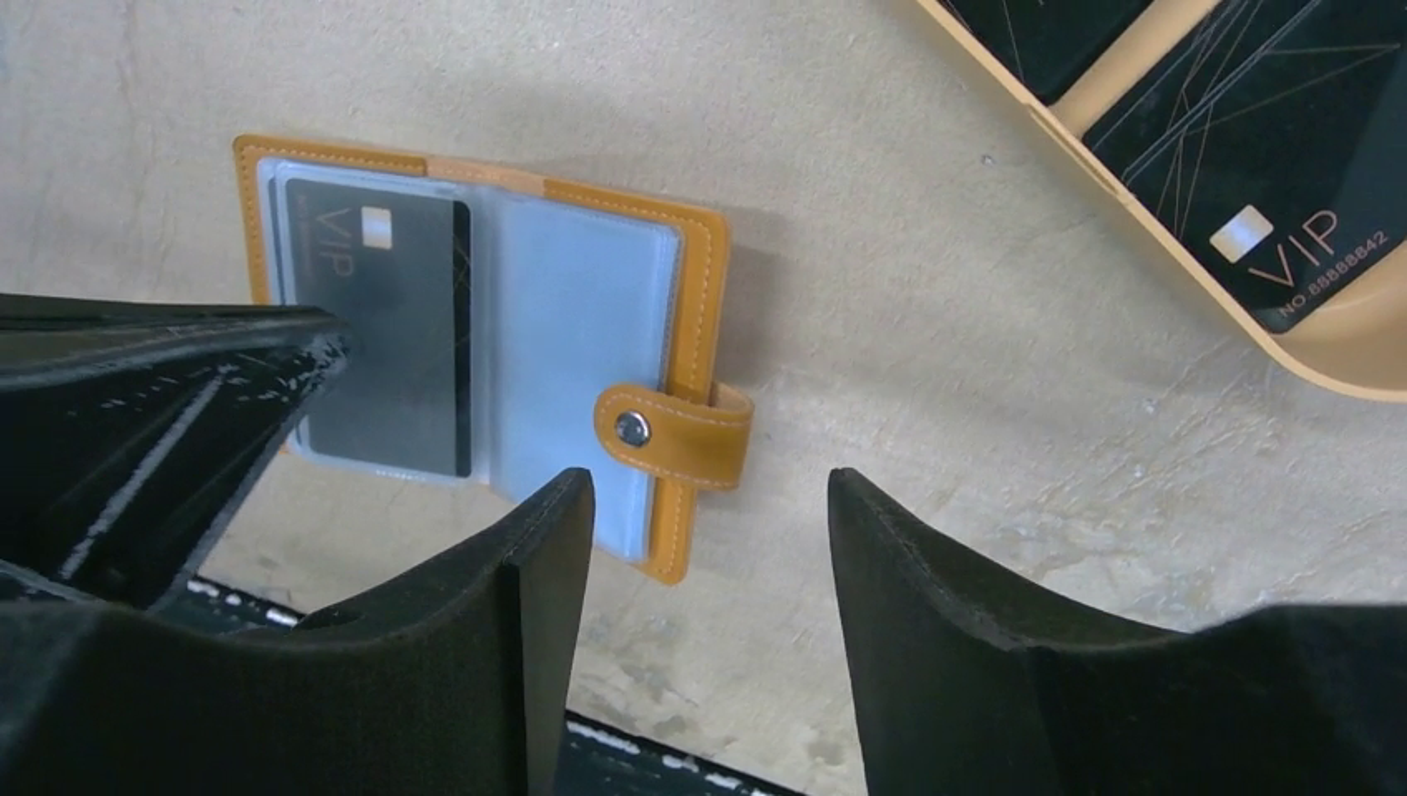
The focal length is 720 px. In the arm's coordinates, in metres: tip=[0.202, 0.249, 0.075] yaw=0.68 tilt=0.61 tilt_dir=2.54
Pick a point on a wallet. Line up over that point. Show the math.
Wallet: at (520, 286)
Where the gripper would land: (730, 443)
Gap right in the picture ≈ -0.064 m
Gap up in the picture ≈ 0.032 m
Picture right, in the arm's axes = (cos(yaw), sin(yaw)) = (cos(0.68), sin(0.68)) = (0.778, 0.629)
Picture up, in the arm's axes = (-sin(yaw), cos(yaw)) = (-0.629, 0.778)
Move = gap right * picture right + gap up * picture up = -0.064 * (0.778, 0.629) + 0.032 * (-0.629, 0.778) = (-0.070, -0.015) m
Goal = tip + move = (0.202, 0.249) + (-0.070, -0.015) = (0.132, 0.234) m
Distance to move = sqrt((-0.070)^2 + (-0.015)^2) = 0.072 m
Lined up to begin with (within 0.02 m)? 0.072 >= 0.02, so no
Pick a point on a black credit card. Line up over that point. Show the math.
Black credit card: at (379, 241)
Where the gripper would land: (730, 443)
Gap right in the picture ≈ -0.105 m
Gap up in the picture ≈ 0.044 m
Picture right, in the arm's axes = (cos(yaw), sin(yaw)) = (cos(0.68), sin(0.68)) = (0.778, 0.629)
Picture up, in the arm's axes = (-sin(yaw), cos(yaw)) = (-0.629, 0.778)
Move = gap right * picture right + gap up * picture up = -0.105 * (0.778, 0.629) + 0.044 * (-0.629, 0.778) = (-0.109, -0.032) m
Goal = tip + move = (0.202, 0.249) + (-0.109, -0.032) = (0.093, 0.217) m
Distance to move = sqrt((-0.109)^2 + (-0.032)^2) = 0.114 m
Lined up to begin with (within 0.02 m)? 0.114 >= 0.02, so no
